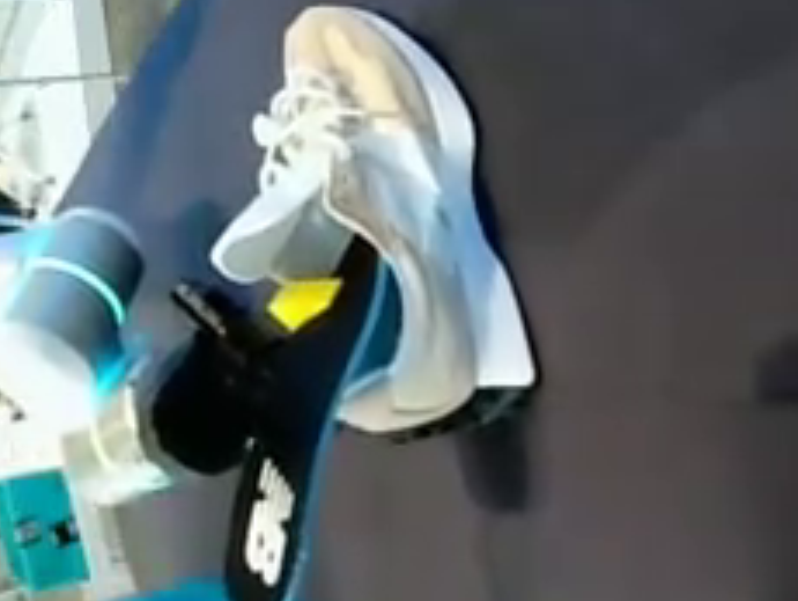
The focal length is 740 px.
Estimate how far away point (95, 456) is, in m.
0.584
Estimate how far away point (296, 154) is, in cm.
39.9
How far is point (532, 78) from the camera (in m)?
0.370
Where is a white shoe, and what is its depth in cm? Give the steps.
Location: (366, 140)
Endpoints: (212, 256), (475, 190)
Size in the image = √((475 - 212)² + (256 - 190)²) = 271 px
Real size ≈ 15.4 cm
Depth = focal length × real size / size in the image = 740 × 15.4 / 271 = 42.1 cm
